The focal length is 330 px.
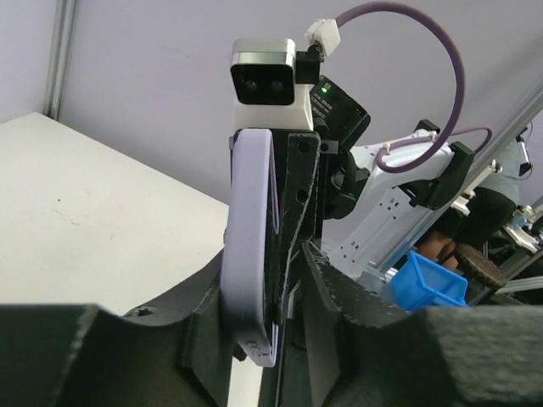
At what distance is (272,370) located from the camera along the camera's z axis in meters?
0.578

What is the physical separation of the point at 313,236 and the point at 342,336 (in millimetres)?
196

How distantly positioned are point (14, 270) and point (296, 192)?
50.0cm

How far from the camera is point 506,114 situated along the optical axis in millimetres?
759

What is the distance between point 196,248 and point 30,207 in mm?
313

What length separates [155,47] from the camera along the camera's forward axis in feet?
2.546

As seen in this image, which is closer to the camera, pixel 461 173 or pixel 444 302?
pixel 461 173

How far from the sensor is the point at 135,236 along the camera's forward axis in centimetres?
66.5

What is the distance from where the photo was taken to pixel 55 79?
81.5 centimetres

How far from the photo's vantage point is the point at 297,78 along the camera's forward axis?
228 millimetres

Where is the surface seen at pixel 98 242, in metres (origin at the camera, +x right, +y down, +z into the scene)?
(-0.323, 0.061, 0.611)

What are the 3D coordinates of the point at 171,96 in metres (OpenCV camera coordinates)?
(-0.255, -0.281, 0.828)

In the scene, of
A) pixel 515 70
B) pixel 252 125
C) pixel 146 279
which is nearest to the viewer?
pixel 252 125

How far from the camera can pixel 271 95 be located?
23.4 centimetres

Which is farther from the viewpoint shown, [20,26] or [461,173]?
[20,26]

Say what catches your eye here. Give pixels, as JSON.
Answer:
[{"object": "bright blue bin", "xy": [428, 285]}]

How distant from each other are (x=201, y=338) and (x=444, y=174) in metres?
0.509

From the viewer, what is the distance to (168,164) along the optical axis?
0.919 meters
